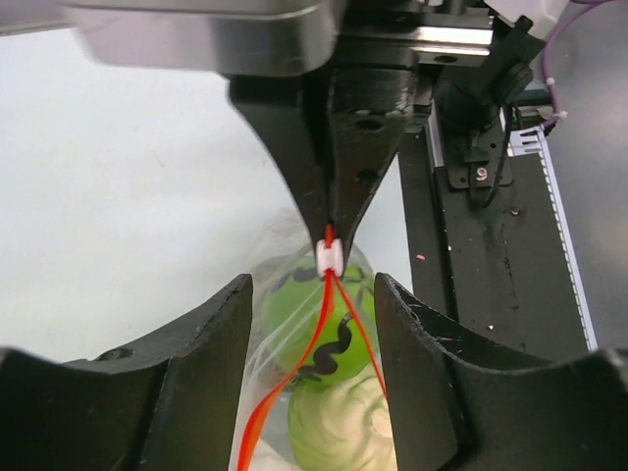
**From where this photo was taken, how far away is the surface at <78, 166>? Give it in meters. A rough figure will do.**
The surface at <78, 166> has a depth from the camera of 0.51 m.

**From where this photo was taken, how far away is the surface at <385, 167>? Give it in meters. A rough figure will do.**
The surface at <385, 167> has a depth from the camera of 0.14 m.

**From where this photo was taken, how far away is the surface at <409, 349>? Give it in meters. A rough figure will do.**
The surface at <409, 349> has a depth from the camera of 0.09 m.

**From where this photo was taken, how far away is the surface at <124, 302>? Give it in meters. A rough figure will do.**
The surface at <124, 302> has a depth from the camera of 0.44 m.

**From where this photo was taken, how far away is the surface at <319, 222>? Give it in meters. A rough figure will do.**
The surface at <319, 222> has a depth from the camera of 0.17 m.

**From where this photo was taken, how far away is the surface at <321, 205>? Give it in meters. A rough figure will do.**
The surface at <321, 205> has a depth from the camera of 0.16 m.

